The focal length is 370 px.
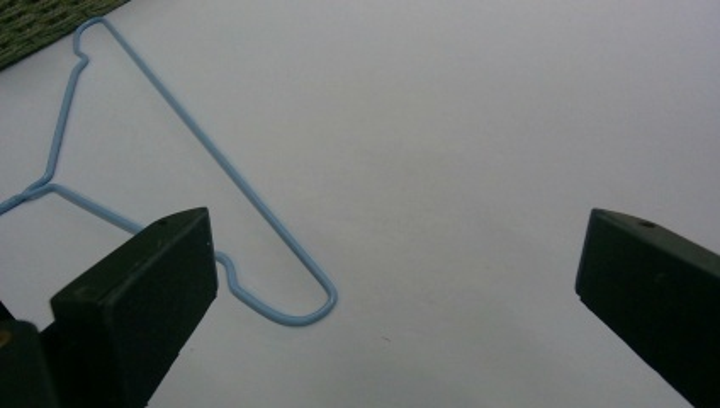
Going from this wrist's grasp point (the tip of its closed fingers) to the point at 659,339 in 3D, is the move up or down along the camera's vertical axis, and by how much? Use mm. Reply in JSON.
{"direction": "down", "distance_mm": 20}

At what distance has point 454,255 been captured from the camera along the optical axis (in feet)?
0.66

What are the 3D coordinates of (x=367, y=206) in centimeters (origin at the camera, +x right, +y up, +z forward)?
(0.5, -0.2, 22.5)

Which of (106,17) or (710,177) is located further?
(106,17)

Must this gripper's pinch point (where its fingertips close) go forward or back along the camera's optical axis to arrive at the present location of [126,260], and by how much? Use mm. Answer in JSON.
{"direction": "back", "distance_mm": 46}

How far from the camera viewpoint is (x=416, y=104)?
26.9 centimetres

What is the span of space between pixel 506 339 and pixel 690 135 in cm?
18.4

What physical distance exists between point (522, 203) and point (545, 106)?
0.09m

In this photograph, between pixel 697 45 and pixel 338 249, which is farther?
pixel 697 45

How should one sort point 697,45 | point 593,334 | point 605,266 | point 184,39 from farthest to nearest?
point 184,39
point 697,45
point 593,334
point 605,266

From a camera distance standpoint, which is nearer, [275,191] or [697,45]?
[275,191]

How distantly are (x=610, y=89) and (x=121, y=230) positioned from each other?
0.34 m

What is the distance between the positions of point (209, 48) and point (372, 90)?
16.2cm

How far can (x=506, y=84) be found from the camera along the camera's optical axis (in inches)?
10.69

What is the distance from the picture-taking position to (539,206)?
21.4cm

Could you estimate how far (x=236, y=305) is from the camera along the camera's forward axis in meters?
0.20

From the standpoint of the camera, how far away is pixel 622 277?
7.9 cm

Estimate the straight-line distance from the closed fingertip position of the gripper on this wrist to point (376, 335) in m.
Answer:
0.09

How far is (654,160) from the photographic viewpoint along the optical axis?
8.78 inches

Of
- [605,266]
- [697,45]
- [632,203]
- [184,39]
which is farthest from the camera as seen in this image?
[184,39]

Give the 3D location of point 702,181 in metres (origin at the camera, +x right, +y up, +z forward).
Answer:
(0.198, 0.013, 0.212)

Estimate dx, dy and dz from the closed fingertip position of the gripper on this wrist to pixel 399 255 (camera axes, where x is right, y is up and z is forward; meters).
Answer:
(0.014, -0.022, 0.093)

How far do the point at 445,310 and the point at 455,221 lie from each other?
0.172 feet

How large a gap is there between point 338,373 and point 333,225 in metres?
0.08

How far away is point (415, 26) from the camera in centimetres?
32.2

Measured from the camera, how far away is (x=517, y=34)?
302 mm

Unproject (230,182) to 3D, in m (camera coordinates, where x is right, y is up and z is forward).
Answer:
(-0.086, 0.014, 0.244)
